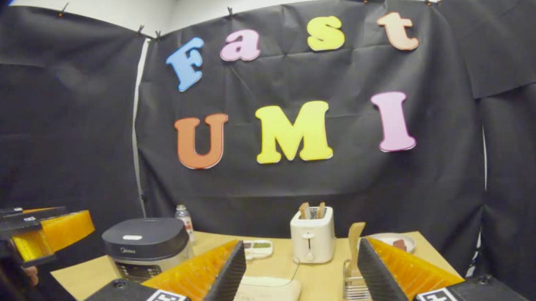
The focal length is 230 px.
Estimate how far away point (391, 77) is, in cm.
99.9
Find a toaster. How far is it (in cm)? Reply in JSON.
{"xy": [312, 236], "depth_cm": 66.6}
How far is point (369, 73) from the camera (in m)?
1.027
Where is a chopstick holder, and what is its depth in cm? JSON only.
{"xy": [355, 290], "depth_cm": 43.5}
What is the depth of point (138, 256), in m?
0.393
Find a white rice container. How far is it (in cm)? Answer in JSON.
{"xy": [268, 294], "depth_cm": 43.4}
